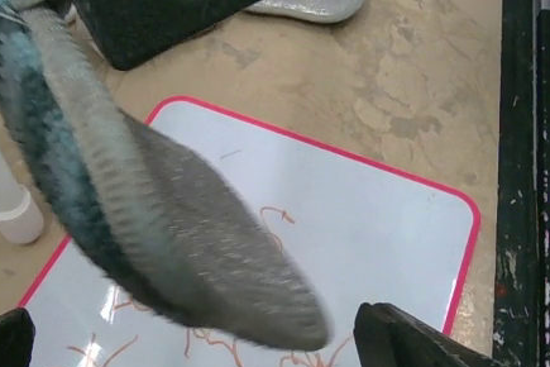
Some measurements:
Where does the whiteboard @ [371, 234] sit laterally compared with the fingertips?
Right 0.120 metres.
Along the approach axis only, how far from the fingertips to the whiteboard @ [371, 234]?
0.205 metres.
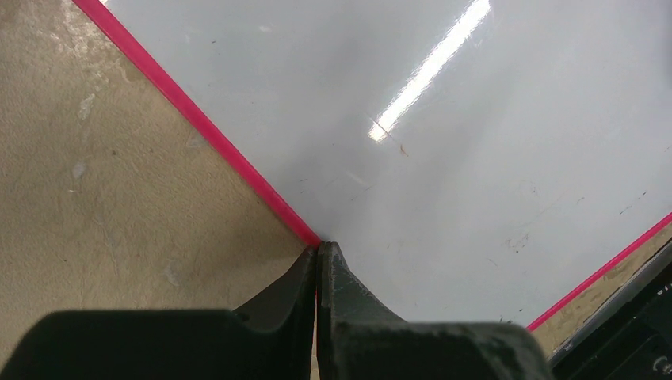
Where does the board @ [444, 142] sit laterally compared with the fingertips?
Right 0.053 metres.
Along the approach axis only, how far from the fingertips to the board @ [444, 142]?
0.035 metres.
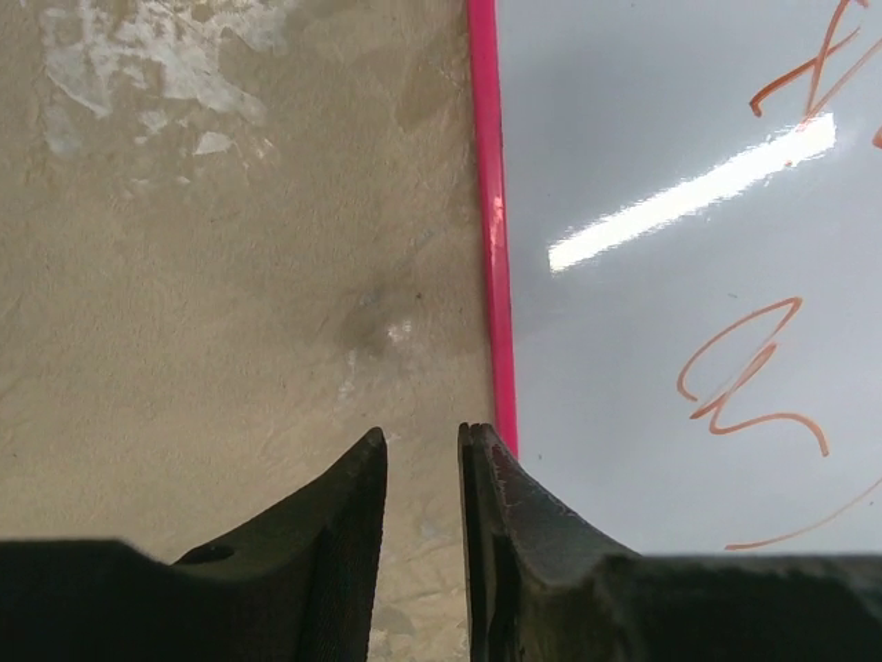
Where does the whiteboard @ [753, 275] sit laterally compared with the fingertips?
Right 0.088 metres.
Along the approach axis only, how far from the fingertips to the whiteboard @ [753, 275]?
0.040 metres.
